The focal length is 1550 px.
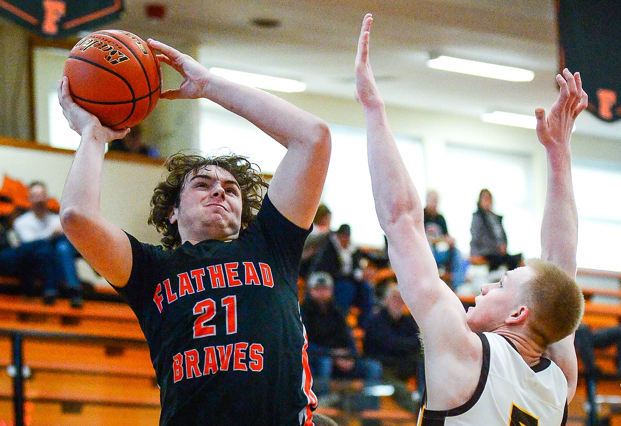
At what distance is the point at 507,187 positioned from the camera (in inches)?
1141

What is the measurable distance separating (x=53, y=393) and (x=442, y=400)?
8247mm

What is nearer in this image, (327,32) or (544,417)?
(544,417)

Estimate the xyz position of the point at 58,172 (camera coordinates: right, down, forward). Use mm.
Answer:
(-2907, -472, 17913)

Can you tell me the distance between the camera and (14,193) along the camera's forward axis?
1542cm

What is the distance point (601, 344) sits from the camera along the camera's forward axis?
54.2ft

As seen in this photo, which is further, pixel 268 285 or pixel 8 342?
pixel 8 342

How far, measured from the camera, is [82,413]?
40.3 feet

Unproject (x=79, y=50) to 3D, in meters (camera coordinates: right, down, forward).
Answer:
(-0.76, -0.53, 5.08)

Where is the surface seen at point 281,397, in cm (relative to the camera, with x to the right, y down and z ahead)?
(-9, 54, 451)

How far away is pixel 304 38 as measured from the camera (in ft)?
71.1

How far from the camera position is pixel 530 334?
4.57m

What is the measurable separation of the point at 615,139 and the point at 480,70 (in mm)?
7538

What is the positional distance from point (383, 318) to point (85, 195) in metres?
10.9

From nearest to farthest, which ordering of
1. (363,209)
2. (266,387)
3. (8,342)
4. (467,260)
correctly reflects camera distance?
(266,387) → (8,342) → (467,260) → (363,209)

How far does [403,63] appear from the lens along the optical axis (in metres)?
23.5

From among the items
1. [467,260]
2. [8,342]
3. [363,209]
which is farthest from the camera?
[363,209]

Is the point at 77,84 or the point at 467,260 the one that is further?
the point at 467,260

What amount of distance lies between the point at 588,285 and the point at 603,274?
1.46 m

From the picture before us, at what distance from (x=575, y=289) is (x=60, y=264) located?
1065cm

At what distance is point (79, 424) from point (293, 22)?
9.45 m

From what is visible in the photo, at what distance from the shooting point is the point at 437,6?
1999 cm

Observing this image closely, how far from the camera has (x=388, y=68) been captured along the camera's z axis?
936 inches
